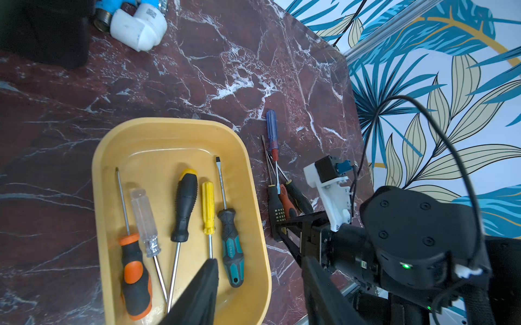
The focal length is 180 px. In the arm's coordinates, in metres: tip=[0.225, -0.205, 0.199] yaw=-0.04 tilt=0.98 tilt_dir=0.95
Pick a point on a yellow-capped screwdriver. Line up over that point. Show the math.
Yellow-capped screwdriver: pixel (209, 203)
Where the gripper would land: (170, 239)
Gap right in the image ≈ 0.043 m
Gap up in the image ≈ 0.042 m
Image right, in the arm's axes = (cos(yaw), sin(yaw)) = (cos(-0.04), sin(-0.04)) = (0.999, -0.040)
Image up, in the arm's axes = (-sin(yaw), cos(yaw)) = (0.040, 0.999)
Move = gap right × image right + gap up × image up = 0.043 × (0.999, -0.040) + 0.042 × (0.040, 0.999) = (0.045, 0.040) m
Target = tip + move = (0.225, -0.205) + (0.045, 0.040) = (0.270, -0.165) m
Distance to move = √(0.045² + 0.040²) = 0.060 m
Lined up before moving (within 0.02 m)? 0.060 ≥ 0.02, so no
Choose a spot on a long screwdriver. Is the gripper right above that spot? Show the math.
Long screwdriver: pixel (136, 285)
Where the gripper would land: (170, 239)
Gap right in the image ≈ -0.030 m
Gap up in the image ≈ -0.038 m
Image right, in the arm's axes = (cos(yaw), sin(yaw)) = (cos(-0.04), sin(-0.04)) = (0.999, -0.040)
Image up, in the arm's axes = (-sin(yaw), cos(yaw)) = (0.040, 0.999)
Move = gap right × image right + gap up × image up = -0.030 × (0.999, -0.040) + (-0.038) × (0.040, 0.999) = (-0.031, -0.037) m
Target = tip + move = (0.225, -0.205) + (-0.031, -0.037) = (0.194, -0.242) m
Distance to move = √((-0.031)² + (-0.037)²) = 0.048 m
Lined up (within 0.02 m)? 0.048 ≥ 0.02, so no
